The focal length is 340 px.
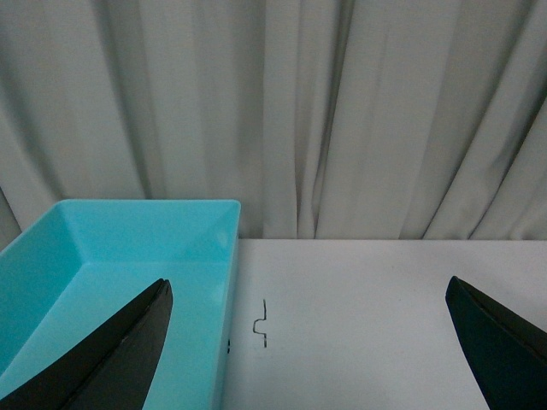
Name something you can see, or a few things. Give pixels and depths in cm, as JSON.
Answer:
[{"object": "grey curtain", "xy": [290, 111], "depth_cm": 40.8}, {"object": "turquoise bin", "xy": [218, 256], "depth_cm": 49.5}]

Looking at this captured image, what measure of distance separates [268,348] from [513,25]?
0.457 meters

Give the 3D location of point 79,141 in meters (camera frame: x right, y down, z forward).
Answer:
(-0.255, -0.091, 0.447)

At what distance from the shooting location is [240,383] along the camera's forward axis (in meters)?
0.343

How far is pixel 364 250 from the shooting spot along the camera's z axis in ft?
1.719

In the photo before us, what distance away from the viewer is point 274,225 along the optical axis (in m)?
0.525

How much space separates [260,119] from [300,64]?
0.088 m

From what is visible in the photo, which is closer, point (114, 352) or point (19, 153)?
point (114, 352)

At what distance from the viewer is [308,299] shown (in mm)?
442

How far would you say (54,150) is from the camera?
18.15 inches

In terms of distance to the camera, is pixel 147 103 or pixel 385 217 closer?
pixel 147 103

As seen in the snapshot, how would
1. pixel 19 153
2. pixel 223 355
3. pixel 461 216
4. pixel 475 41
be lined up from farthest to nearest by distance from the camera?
pixel 461 216 > pixel 19 153 > pixel 475 41 > pixel 223 355

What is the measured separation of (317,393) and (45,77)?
1.550ft

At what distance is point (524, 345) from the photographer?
73 mm

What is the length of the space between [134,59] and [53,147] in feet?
0.562

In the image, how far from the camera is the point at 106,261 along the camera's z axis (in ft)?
1.622

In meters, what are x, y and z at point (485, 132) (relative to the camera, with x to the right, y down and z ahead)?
(0.272, -0.099, 0.434)

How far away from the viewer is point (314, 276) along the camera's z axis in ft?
1.561
